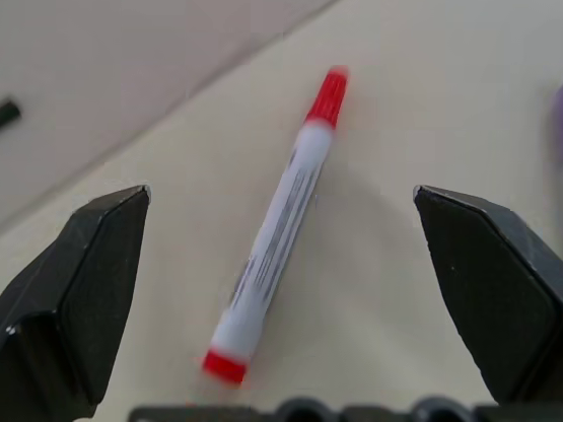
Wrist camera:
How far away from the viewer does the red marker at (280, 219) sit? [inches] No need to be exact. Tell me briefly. Its depth is about 6 inches.
